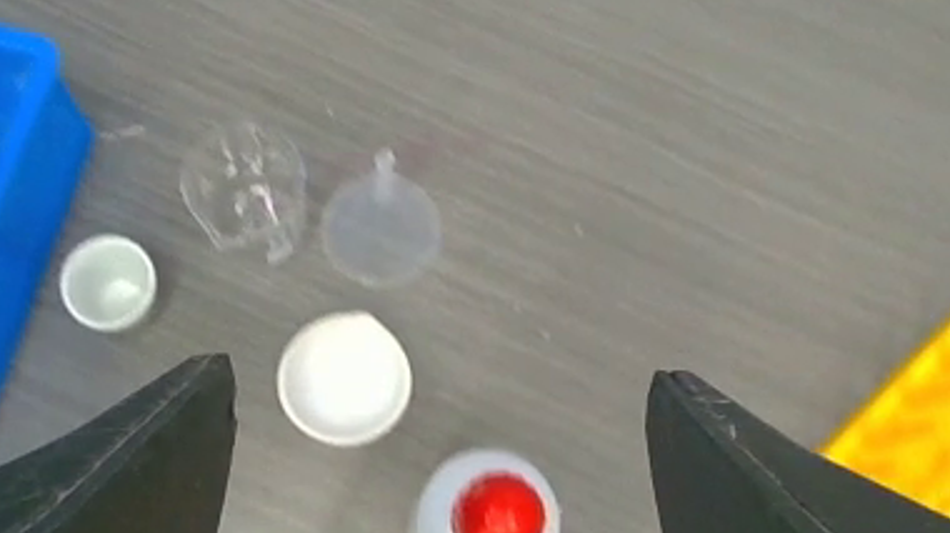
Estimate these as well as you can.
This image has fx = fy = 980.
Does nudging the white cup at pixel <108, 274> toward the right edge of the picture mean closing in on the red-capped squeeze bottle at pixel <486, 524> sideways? yes
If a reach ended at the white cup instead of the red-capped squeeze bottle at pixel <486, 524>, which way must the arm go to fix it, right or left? right
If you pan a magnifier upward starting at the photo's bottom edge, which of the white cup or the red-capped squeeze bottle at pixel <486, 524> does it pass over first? the red-capped squeeze bottle
